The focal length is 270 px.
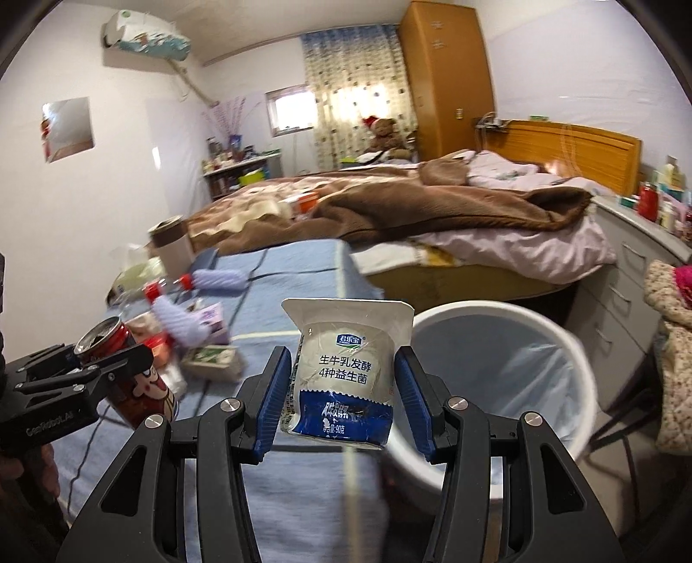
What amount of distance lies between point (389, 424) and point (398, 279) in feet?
2.010

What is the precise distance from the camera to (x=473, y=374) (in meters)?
0.320

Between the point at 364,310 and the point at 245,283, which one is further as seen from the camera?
the point at 245,283

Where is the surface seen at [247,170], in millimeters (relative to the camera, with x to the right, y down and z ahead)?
(-914, -1163, 2363)

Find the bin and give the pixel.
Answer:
[575, 347]

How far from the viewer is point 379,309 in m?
0.114

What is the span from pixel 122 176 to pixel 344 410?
198.4cm

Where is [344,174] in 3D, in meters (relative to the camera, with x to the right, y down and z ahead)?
(0.038, -0.759, 1.674)

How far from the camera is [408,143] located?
232.9 cm

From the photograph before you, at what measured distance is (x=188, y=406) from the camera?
0.238 meters

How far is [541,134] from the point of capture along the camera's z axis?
3.221ft

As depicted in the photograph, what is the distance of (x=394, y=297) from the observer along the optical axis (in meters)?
0.717

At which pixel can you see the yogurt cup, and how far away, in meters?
(346, 373), 0.101 meters

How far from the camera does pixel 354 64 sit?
195.6 centimetres

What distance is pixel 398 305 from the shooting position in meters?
0.113

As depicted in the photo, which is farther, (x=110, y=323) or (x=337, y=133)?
(x=337, y=133)

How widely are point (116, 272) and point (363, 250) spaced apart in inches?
60.74

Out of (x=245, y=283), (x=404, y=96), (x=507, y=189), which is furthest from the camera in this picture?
(x=404, y=96)

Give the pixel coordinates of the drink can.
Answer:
(130, 381)

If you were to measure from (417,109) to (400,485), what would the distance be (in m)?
2.696
